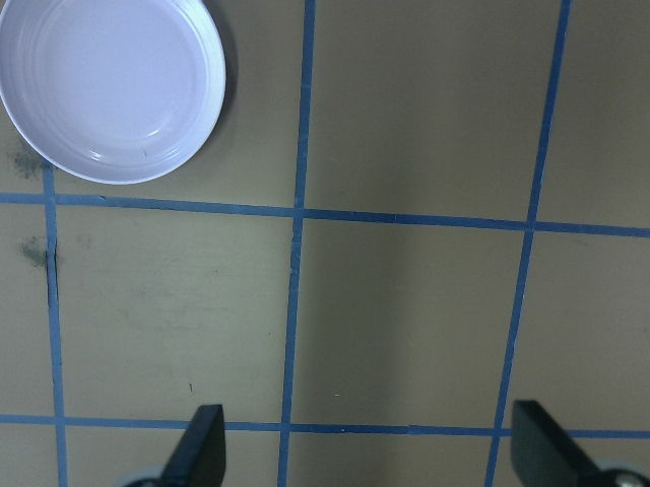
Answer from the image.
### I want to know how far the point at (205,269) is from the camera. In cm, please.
47.5

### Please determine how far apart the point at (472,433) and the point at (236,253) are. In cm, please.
33.4

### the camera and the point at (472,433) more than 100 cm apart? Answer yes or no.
no

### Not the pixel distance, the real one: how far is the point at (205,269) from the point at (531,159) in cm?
34.7

